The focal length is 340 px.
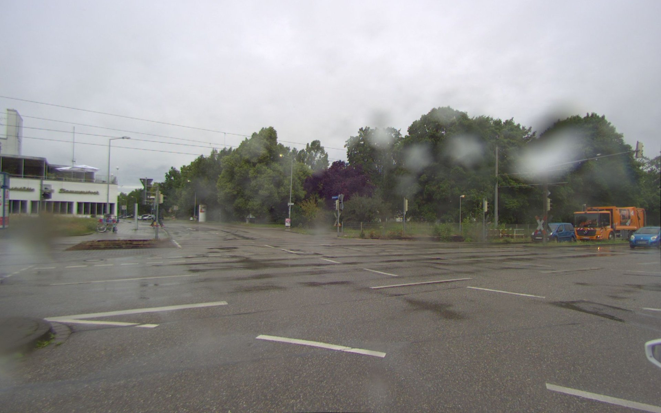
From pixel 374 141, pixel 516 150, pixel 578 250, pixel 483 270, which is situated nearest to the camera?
pixel 483 270

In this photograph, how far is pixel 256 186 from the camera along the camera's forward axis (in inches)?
2121

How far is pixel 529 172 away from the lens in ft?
161

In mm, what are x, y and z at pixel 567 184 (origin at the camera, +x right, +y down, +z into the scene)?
(40213, -4097, 58196)

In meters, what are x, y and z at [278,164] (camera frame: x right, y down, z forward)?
(-8.95, -7.08, 55.92)

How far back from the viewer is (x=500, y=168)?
51.2 meters

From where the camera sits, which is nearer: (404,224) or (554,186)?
(404,224)

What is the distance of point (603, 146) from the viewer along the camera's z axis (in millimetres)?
60981

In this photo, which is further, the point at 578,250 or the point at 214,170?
the point at 214,170

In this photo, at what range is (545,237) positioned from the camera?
23.7 metres

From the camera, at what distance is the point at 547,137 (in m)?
65.3

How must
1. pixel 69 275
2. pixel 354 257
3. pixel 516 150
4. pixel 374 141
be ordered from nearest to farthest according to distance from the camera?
pixel 354 257 < pixel 69 275 < pixel 516 150 < pixel 374 141

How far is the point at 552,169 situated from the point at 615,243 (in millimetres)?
24508

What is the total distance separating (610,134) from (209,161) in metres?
78.2

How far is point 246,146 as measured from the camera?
185 feet

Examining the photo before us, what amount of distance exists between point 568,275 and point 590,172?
212ft

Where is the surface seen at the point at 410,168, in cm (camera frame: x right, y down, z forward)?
(1108, -561, 4867)

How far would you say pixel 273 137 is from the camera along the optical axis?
58344 millimetres

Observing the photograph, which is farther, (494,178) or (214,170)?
(214,170)

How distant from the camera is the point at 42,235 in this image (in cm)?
2115

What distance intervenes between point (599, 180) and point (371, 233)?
50895mm

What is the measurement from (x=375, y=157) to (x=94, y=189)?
155ft

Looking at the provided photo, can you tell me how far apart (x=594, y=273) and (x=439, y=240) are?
16.6 m
